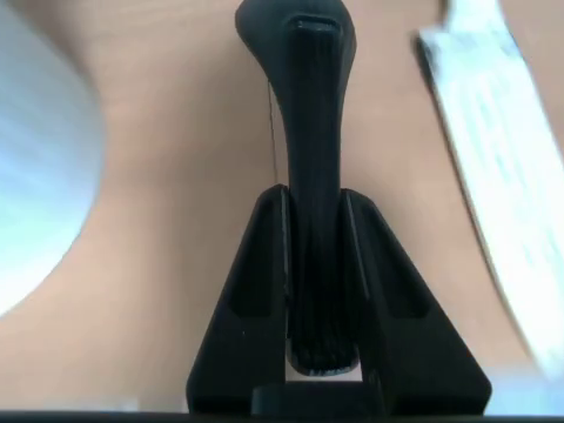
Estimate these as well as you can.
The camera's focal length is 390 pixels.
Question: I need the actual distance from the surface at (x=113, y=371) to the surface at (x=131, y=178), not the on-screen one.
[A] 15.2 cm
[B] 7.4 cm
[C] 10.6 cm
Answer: C

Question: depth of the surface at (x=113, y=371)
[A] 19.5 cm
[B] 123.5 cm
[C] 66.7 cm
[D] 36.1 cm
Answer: A

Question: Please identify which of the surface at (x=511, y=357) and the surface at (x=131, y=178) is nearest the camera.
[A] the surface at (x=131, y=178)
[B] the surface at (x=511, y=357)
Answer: B

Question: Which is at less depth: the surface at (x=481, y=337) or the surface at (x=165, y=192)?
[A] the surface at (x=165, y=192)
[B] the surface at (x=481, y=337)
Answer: B

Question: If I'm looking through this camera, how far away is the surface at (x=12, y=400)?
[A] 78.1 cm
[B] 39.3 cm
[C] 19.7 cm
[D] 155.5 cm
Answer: C

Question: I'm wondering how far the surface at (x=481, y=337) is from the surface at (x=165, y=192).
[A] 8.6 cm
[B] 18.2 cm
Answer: B

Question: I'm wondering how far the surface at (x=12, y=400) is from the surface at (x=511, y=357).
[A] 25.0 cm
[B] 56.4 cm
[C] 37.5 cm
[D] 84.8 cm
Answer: A

